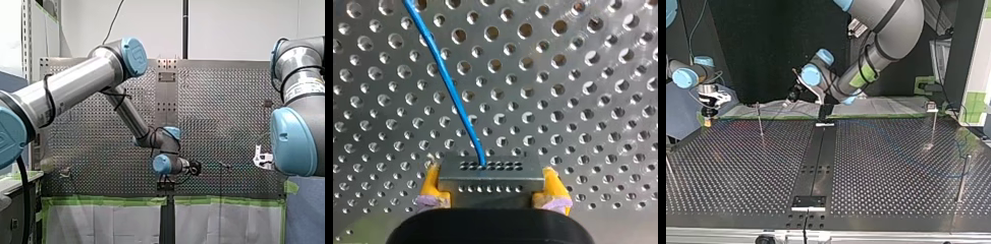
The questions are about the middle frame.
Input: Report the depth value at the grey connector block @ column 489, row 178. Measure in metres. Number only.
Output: 0.113
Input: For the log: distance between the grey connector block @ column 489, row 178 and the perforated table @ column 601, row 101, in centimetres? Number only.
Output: 12.3
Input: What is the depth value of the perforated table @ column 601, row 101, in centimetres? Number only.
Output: 20.6
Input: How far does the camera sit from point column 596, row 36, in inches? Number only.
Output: 7.2
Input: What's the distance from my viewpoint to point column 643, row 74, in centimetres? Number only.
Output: 19.4
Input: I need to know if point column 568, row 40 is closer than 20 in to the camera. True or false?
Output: true
